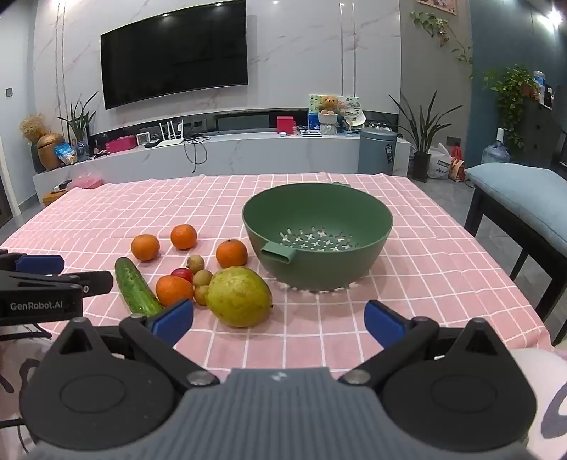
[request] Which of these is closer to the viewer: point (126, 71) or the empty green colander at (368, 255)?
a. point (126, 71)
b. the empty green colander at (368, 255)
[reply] b. the empty green colander at (368, 255)
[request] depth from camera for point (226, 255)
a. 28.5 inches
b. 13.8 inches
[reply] b. 13.8 inches
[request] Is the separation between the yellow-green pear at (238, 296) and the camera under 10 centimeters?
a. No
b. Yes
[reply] a. No
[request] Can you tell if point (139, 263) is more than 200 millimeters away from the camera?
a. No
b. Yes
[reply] b. Yes
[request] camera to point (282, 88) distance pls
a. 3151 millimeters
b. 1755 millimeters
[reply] b. 1755 millimeters
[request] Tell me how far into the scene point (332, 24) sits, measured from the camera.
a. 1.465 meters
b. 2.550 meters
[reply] a. 1.465 meters
